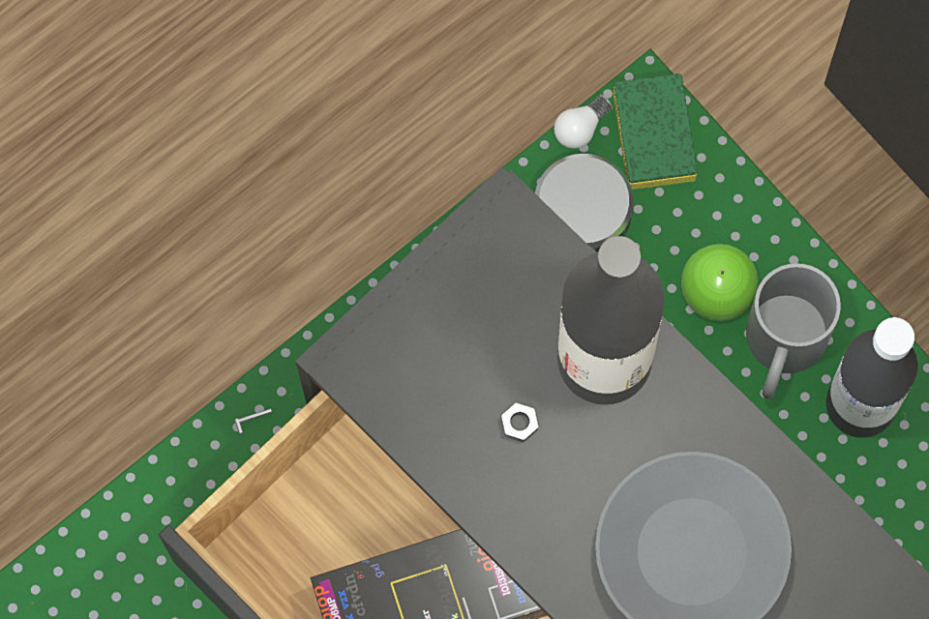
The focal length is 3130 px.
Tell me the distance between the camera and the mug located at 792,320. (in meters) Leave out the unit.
2.67
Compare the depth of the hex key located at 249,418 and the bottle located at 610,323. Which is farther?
hex key
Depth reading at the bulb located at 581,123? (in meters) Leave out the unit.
2.69
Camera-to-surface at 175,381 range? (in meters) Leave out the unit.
3.39
